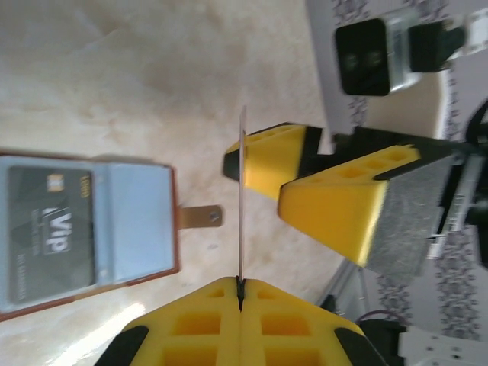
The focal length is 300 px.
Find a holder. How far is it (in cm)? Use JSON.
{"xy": [137, 221], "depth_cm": 25.4}
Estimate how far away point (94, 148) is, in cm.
23.9
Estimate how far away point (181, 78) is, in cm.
32.2
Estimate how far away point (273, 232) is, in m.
0.447
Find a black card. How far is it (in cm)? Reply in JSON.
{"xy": [49, 229], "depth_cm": 19.8}
